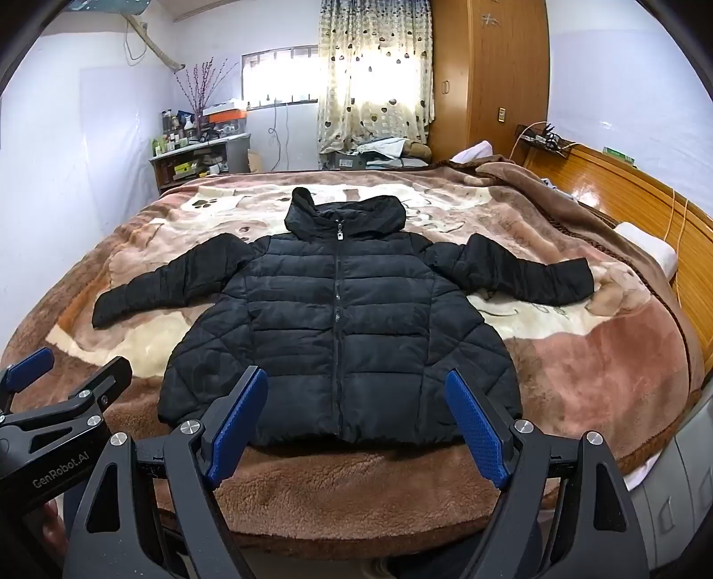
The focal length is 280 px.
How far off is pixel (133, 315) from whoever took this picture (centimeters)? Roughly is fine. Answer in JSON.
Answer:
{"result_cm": 46}
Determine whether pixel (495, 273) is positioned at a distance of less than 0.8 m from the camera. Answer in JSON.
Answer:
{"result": true}
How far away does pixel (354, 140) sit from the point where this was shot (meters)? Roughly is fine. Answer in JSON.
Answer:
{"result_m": 1.93}
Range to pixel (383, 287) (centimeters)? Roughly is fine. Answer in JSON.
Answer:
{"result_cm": 52}
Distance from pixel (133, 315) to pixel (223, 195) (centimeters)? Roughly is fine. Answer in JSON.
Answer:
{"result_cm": 79}
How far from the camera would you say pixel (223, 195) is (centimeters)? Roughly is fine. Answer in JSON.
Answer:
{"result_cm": 107}
